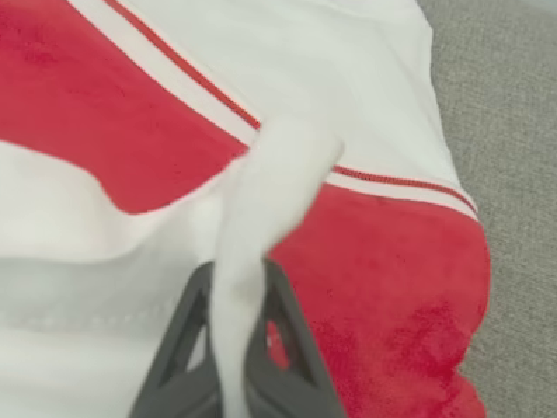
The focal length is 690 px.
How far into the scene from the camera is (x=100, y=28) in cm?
22.3

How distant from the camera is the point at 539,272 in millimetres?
198

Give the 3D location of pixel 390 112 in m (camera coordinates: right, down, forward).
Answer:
(0.036, -0.031, 0.224)

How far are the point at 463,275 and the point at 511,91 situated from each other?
99mm

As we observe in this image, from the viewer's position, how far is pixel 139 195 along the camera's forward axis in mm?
184

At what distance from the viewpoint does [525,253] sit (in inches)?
7.95

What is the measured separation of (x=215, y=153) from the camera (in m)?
0.201

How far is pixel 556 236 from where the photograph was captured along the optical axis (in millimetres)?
209

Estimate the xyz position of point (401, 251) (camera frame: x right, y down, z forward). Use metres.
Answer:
(0.033, 0.011, 0.183)

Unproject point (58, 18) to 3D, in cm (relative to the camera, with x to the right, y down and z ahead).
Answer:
(-7.0, -6.0, 22.0)

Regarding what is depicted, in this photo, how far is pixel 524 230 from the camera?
8.17 inches

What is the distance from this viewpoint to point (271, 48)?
0.774 ft

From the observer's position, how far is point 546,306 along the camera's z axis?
0.192 metres
